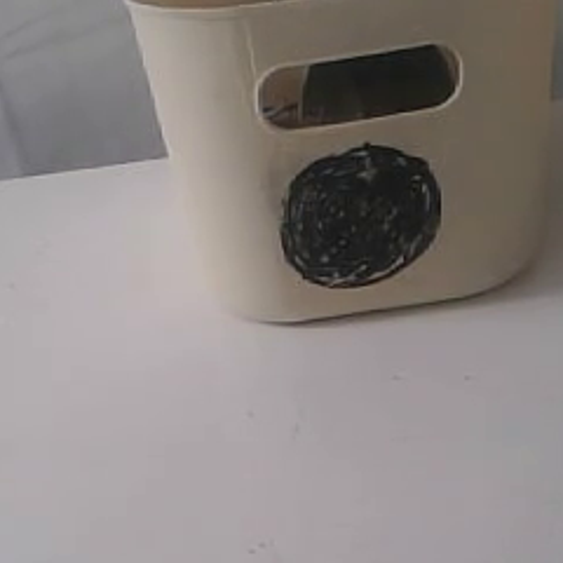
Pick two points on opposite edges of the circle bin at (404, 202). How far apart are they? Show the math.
Real span ≈ 15.9 cm
Edge pixels: (160, 118), (550, 118)
Apparent span = 550 - 160 = 390 px
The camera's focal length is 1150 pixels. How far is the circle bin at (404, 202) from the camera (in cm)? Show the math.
Distance from the camera = focal length · real span / apparent span = 1150 · 15.9 / 390 = 46.9 cm
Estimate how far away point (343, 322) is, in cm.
51.3
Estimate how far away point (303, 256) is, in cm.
48.5
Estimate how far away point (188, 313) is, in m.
0.542
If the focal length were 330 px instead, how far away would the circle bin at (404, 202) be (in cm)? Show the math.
Distance from the camera = focal length · real span / apparent span = 330 · 15.9 / 390 = 13.5 cm
